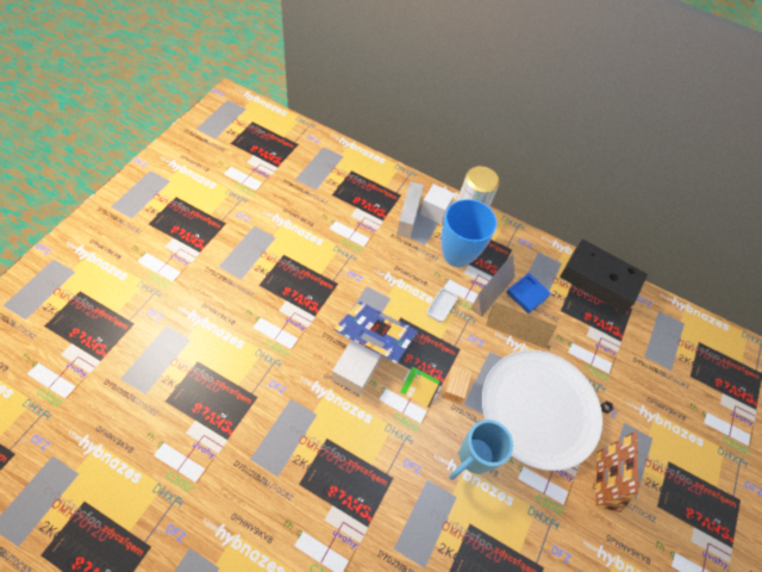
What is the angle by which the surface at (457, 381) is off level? About 0 deg.
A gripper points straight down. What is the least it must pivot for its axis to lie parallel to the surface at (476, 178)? About 89 deg.
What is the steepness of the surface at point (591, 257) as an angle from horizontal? About 1 deg.
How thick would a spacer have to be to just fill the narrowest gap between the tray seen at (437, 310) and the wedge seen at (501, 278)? About 3 cm.
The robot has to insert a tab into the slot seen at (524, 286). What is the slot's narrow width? About 2 cm.
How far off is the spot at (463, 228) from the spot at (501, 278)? About 13 cm.
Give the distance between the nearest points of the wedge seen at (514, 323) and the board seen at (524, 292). About 3 cm.
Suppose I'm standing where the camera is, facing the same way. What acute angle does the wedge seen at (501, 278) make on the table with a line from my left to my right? About 51 deg.
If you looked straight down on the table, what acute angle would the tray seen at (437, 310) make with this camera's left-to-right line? About 59 deg.
